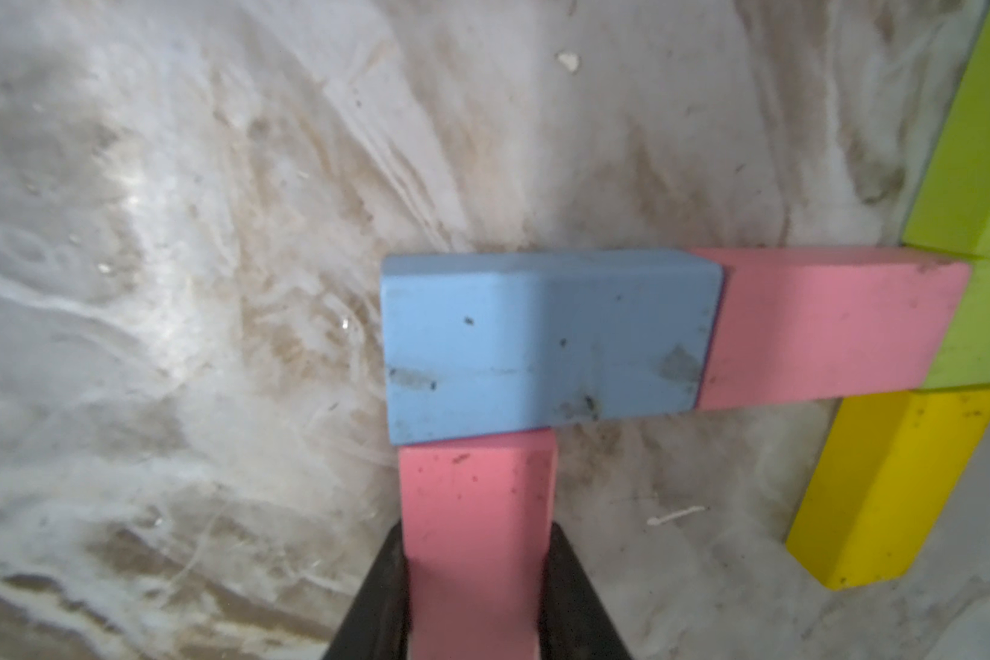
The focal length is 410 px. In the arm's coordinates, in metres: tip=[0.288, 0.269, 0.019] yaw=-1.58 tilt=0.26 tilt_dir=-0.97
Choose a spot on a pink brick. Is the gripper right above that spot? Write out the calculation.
Pink brick: at (475, 485)
Where the gripper would land: (479, 546)
Offset right in the image ≈ -0.004 m
Offset up in the image ≈ 0.026 m
Image right, in the arm's axes = (cos(yaw), sin(yaw)) = (cos(-1.58), sin(-1.58)) = (-0.009, -1.000)
Image up, in the arm's axes = (-sin(yaw), cos(yaw)) = (1.000, -0.009)
Move = offset right × image right + offset up × image up = -0.004 × (-0.009, -1.000) + 0.026 × (1.000, -0.009) = (0.026, 0.004) m
New position = tip + move = (0.288, 0.269) + (0.026, 0.004) = (0.314, 0.273) m
Distance to move = √(0.026² + 0.004²) = 0.026 m
Lined up (within 0.02 m)? 0.026 ≥ 0.02, so no
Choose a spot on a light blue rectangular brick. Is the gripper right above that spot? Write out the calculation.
Light blue rectangular brick: at (527, 339)
Where the gripper would land: (479, 546)
Offset right in the image ≈ 0.006 m
Offset up in the image ≈ 0.052 m
Image right, in the arm's axes = (cos(yaw), sin(yaw)) = (cos(-1.58), sin(-1.58)) = (-0.009, -1.000)
Image up, in the arm's axes = (-sin(yaw), cos(yaw)) = (1.000, -0.009)
Move = offset right × image right + offset up × image up = 0.006 × (-0.009, -1.000) + 0.052 × (1.000, -0.009) = (0.052, -0.006) m
New position = tip + move = (0.288, 0.269) + (0.052, -0.006) = (0.340, 0.263) m
Distance to move = √(0.052² + (-0.006)²) = 0.052 m
Lined up (within 0.02 m)? 0.052 ≥ 0.02, so no
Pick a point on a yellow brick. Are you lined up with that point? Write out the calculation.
Yellow brick: at (904, 437)
Where the gripper would land: (479, 546)
Offset right in the image ≈ 0.106 m
Offset up in the image ≈ 0.019 m
Image right, in the arm's axes = (cos(yaw), sin(yaw)) = (cos(-1.58), sin(-1.58)) = (-0.009, -1.000)
Image up, in the arm's axes = (-sin(yaw), cos(yaw)) = (1.000, -0.009)
Move = offset right × image right + offset up × image up = 0.106 × (-0.009, -1.000) + 0.019 × (1.000, -0.009) = (0.018, -0.106) m
New position = tip + move = (0.288, 0.269) + (0.018, -0.106) = (0.306, 0.163) m
Distance to move = √(0.018² + (-0.106)²) = 0.108 m
Lined up (within 0.02 m)? 0.108 ≥ 0.02, so no
